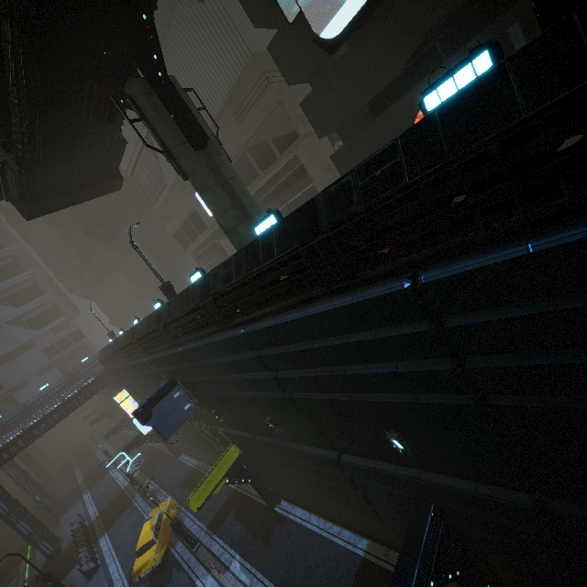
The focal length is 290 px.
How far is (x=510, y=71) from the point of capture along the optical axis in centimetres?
382

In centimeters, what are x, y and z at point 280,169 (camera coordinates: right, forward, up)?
(-106, 2344, 992)

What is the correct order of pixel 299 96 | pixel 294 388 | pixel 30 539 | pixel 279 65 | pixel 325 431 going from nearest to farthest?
pixel 294 388
pixel 325 431
pixel 279 65
pixel 299 96
pixel 30 539

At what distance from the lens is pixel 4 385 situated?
57.5 m

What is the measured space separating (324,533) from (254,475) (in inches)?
195

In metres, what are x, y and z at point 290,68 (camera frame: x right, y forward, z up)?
(-0.16, 14.59, 11.19)

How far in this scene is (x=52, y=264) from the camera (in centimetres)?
6756

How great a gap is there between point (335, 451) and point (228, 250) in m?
25.9

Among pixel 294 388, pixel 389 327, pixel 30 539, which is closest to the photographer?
pixel 389 327

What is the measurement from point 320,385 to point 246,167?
72.8ft

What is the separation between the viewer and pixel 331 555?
14.0 metres

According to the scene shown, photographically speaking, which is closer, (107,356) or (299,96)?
(299,96)

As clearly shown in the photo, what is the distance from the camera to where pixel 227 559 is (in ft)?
56.2

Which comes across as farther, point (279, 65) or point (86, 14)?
point (279, 65)

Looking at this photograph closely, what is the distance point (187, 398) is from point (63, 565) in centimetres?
2668

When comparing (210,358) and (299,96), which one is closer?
(210,358)

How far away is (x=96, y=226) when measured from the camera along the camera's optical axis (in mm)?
42094

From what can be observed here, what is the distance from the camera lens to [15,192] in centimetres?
1577

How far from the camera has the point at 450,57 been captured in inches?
439

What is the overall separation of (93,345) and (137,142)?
54.7m

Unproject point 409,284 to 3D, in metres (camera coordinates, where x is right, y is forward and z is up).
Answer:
(2.07, 5.23, 0.16)

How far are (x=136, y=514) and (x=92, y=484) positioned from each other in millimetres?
18689

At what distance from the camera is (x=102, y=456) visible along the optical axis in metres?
47.7
